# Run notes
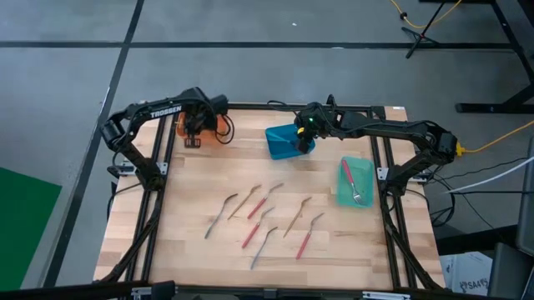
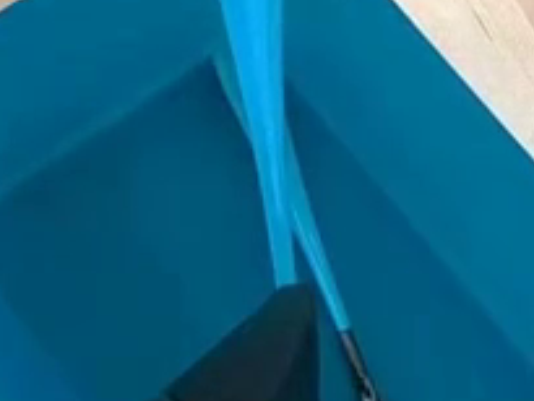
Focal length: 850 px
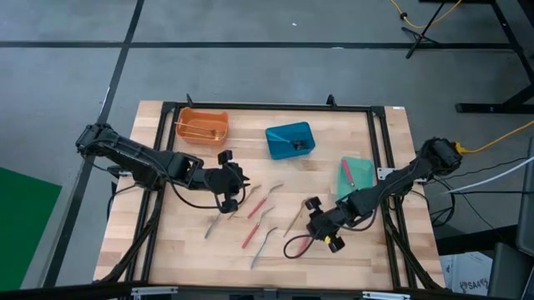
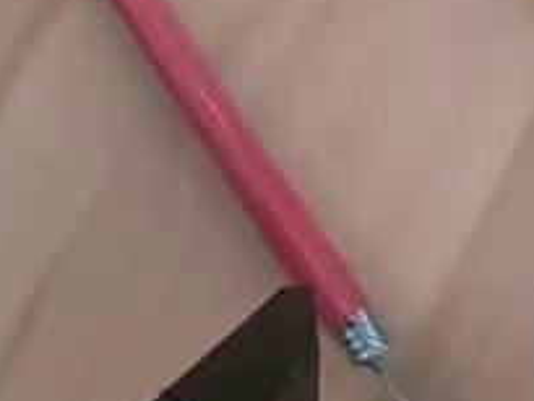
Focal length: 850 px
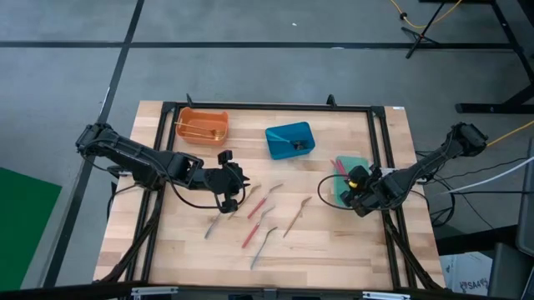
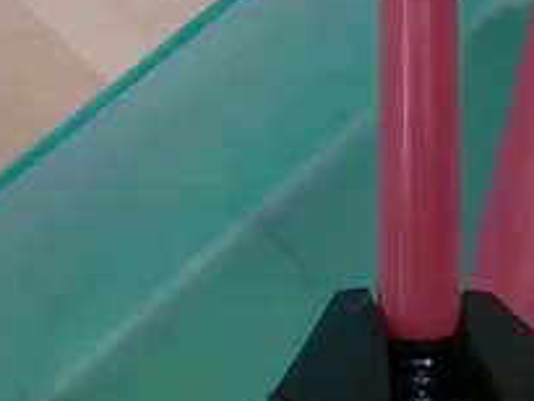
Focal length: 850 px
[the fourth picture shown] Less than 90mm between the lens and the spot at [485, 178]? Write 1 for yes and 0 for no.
0

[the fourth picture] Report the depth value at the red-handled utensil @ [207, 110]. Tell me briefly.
The camera is 164mm from the red-handled utensil @ [207, 110].

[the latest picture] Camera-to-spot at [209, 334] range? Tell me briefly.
I'd say 157mm.

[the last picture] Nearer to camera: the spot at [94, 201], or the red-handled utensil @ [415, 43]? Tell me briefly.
The red-handled utensil @ [415, 43] is closer to the camera.

